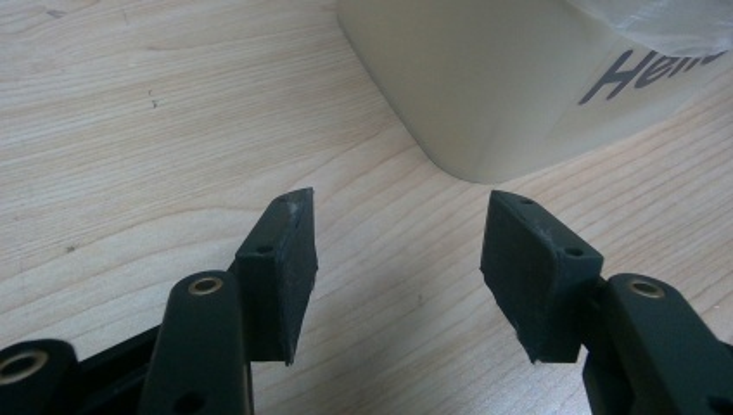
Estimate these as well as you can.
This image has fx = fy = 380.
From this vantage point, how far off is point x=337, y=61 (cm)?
18.4 cm
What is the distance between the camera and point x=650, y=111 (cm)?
15.2 cm
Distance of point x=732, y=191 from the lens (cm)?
15.7 cm
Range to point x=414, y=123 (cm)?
15.8 cm
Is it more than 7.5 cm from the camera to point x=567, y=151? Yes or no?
yes
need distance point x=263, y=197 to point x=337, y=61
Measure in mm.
83 mm
